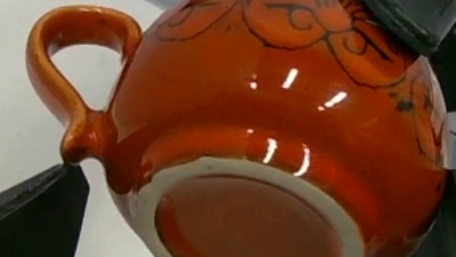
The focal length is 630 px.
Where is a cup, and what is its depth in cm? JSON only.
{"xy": [267, 138], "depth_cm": 11.7}
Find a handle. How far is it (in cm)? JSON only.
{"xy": [69, 26], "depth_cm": 16.7}
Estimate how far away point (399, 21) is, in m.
0.12
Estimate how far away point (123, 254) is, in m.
0.53
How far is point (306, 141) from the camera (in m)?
0.12
